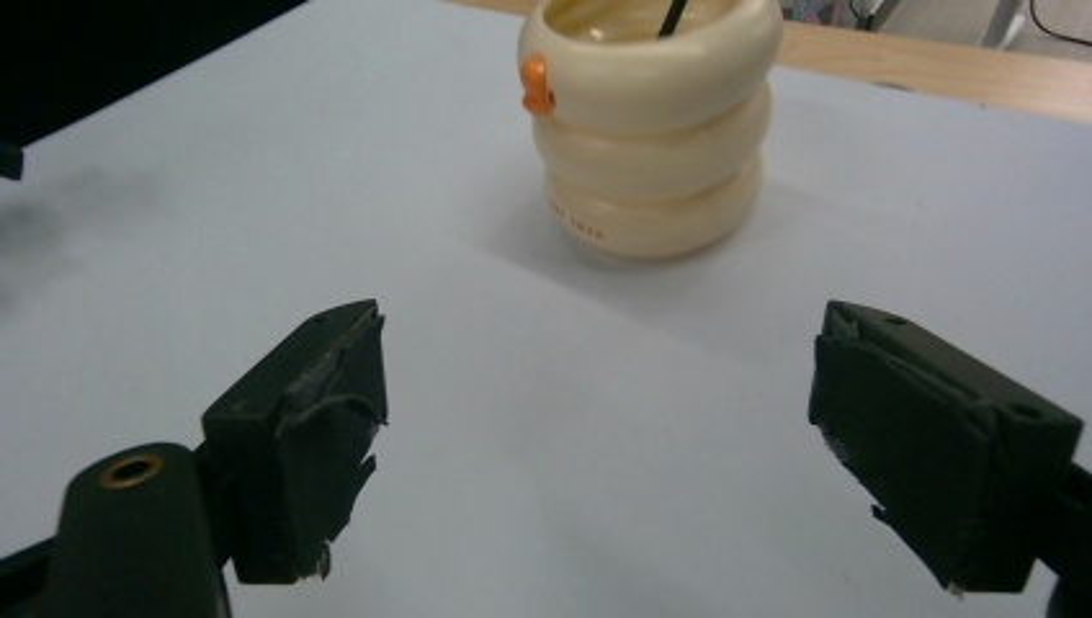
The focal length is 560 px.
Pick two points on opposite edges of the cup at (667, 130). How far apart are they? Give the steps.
Actual size ≈ 9.2 cm
Endpoints: (534, 130), (766, 130)
Apparent size = 766 - 534 = 232 px
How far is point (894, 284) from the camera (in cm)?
22.5
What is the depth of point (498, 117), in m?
0.363
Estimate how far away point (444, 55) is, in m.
0.438
